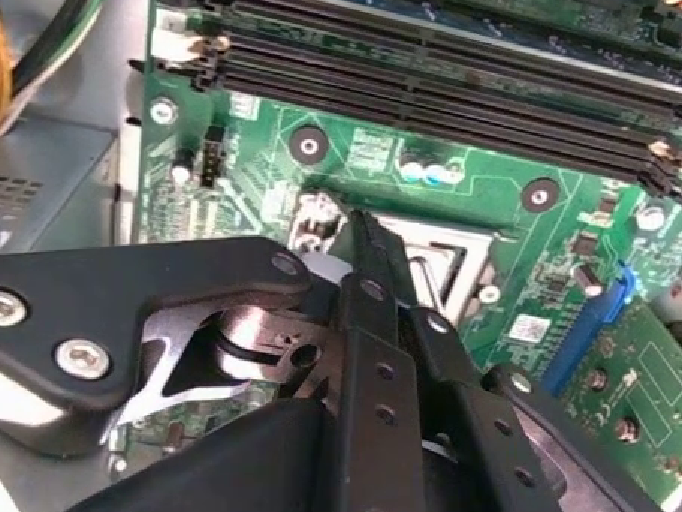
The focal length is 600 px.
Input: How far is the green motherboard at 549,162 from where the picture was taken? Give it in cm. Tell me briefly.
Output: Depth: 18.1 cm.
Input: How far is the surface at 453,412 from where the picture was taken? Give it in cm. Tell me briefly.
Output: Depth: 10.0 cm.
Input: How far is the surface at 681,220 from where the picture was taken? Give it in cm. Tell me briefly.
Output: Depth: 19.8 cm.
Input: How far is the surface at 531,340 from where the picture was taken? Give it in cm. Tell me briefly.
Output: Depth: 22.4 cm.
Input: How far is the surface at 679,413 from where the picture was taken? Give it in cm. Tell me briefly.
Output: Depth: 16.4 cm.
